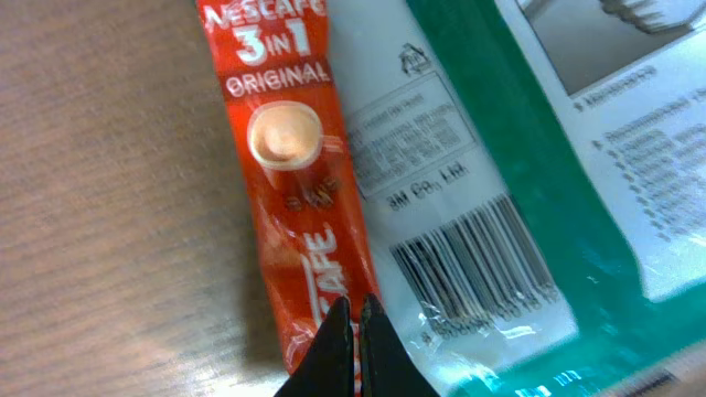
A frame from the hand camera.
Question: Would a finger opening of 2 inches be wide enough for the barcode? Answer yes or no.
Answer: Yes

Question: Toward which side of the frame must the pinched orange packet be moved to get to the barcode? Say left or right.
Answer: right

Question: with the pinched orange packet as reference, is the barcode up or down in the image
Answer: down

